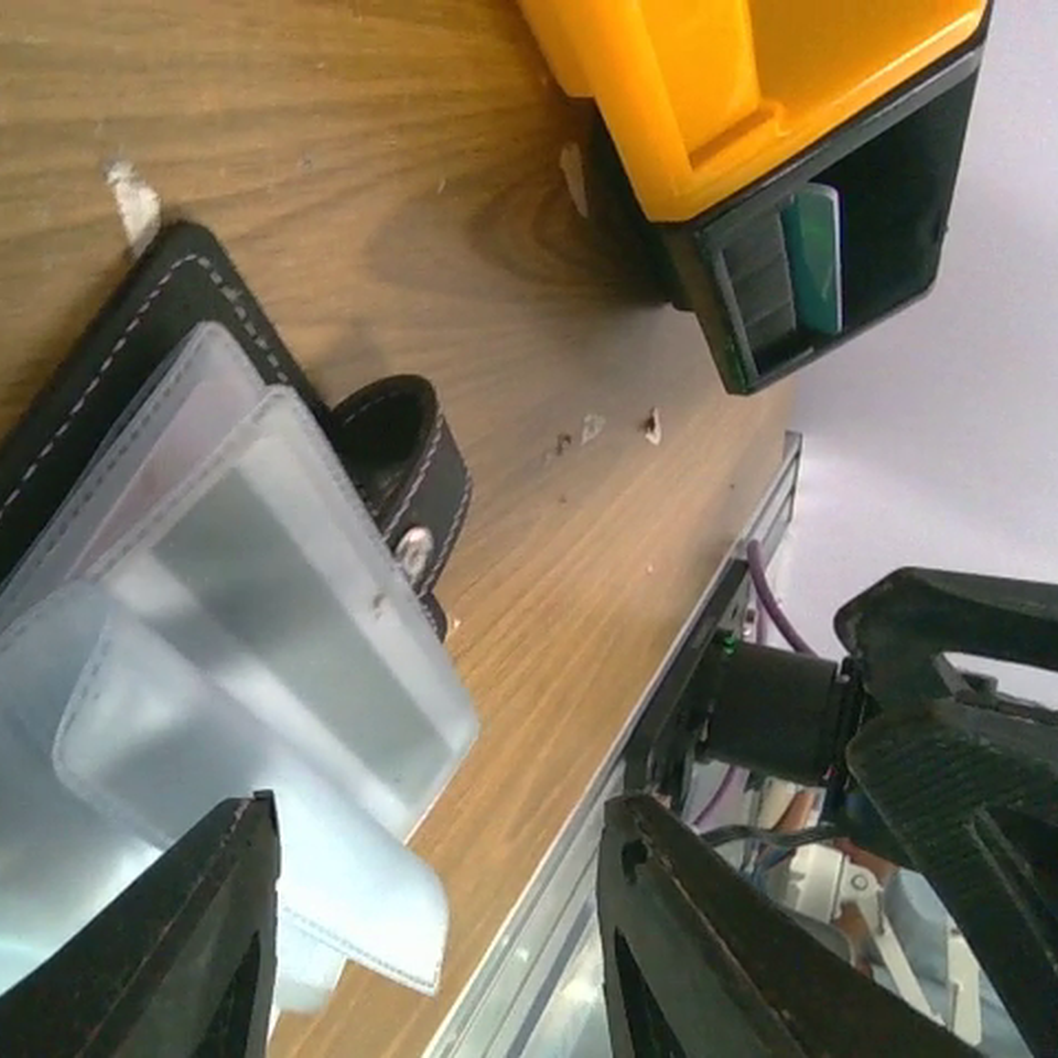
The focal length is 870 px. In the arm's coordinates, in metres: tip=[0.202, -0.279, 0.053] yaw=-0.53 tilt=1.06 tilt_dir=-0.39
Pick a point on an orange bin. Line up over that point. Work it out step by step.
Orange bin: pixel (710, 89)
Going straight down, the gripper lands at: (282, 792)
Gap right in the image ≈ 0.105 m
Gap up in the image ≈ 0.089 m
Image right, in the arm's axes = (cos(yaw), sin(yaw)) = (cos(-0.53), sin(-0.53)) = (0.863, -0.506)
Image up, in the arm's axes = (-sin(yaw), cos(yaw)) = (0.506, 0.863)
Move = gap right × image right + gap up × image up = 0.105 × (0.863, -0.506) + 0.089 × (0.506, 0.863) = (0.136, 0.024) m
Target = tip + move = (0.202, -0.279) + (0.136, 0.024) = (0.338, -0.255) m
Length of the move = √(0.136² + 0.024²) = 0.138 m
Lined up already (within 0.02 m)? 0.138 ≥ 0.02, so no
